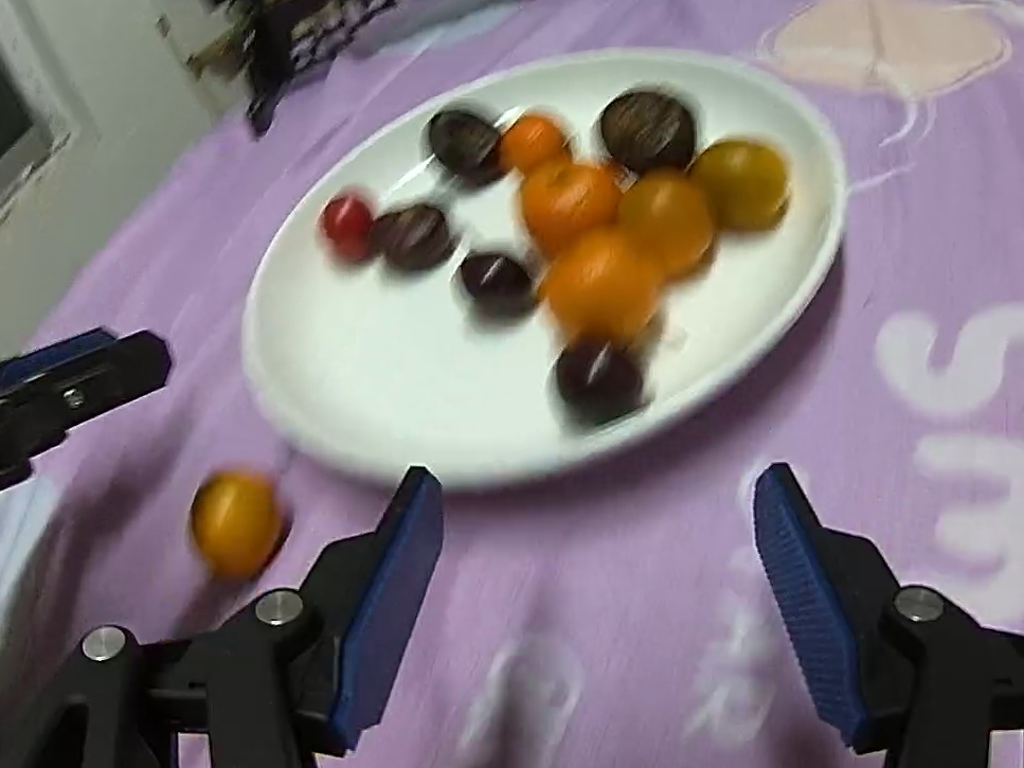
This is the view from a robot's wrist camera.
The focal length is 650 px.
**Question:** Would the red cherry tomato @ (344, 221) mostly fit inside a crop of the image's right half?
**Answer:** no

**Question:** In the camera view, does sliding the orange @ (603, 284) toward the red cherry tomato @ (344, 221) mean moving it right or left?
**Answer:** left

